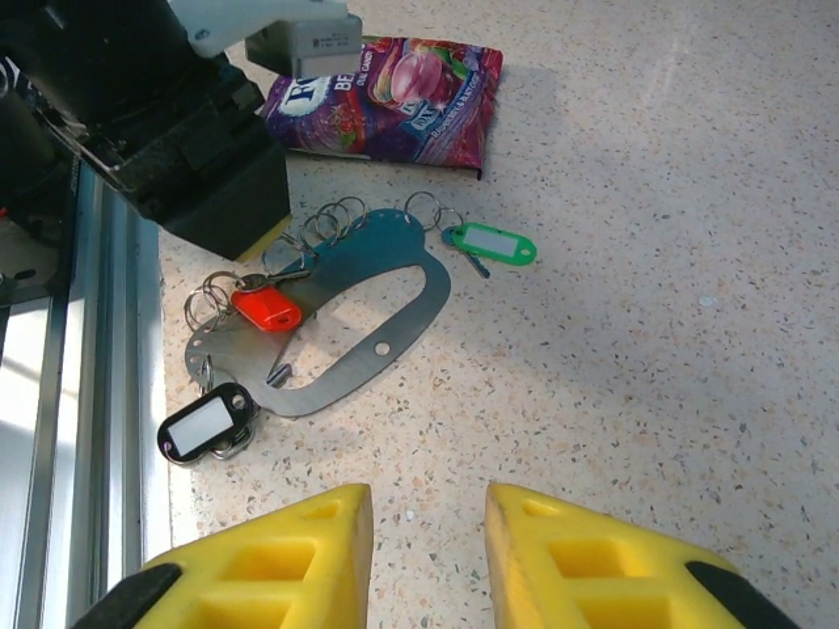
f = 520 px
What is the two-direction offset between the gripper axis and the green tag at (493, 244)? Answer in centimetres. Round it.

right 4 cm; down 2 cm

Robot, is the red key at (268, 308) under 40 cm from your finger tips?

yes

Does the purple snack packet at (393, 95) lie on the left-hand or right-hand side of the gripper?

left

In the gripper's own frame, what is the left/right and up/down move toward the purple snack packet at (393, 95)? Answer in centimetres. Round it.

left 2 cm; up 6 cm

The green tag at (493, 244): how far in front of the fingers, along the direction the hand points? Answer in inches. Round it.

9 in

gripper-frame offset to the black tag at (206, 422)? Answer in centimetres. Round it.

left 10 cm; down 7 cm; forward 11 cm

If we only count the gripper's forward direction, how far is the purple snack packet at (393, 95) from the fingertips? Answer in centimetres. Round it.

30 cm

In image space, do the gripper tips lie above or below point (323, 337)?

below

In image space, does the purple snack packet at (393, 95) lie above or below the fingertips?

above

